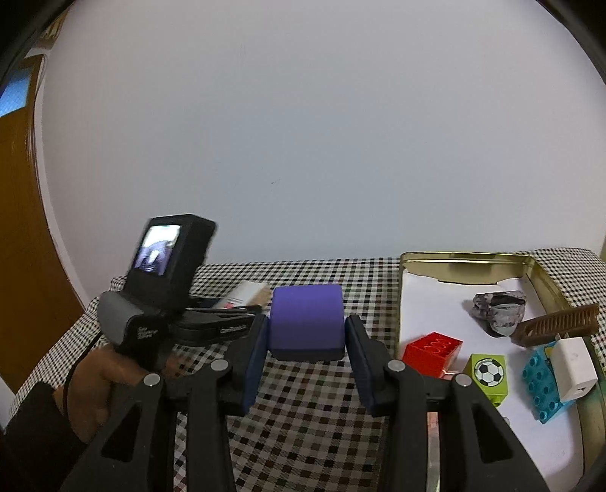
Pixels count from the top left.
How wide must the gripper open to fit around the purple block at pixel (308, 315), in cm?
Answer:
3.7
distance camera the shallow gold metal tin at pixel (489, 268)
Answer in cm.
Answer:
24.2
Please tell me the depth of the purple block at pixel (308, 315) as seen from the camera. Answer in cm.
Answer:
11.5
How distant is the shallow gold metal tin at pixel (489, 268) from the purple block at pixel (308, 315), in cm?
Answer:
27.8
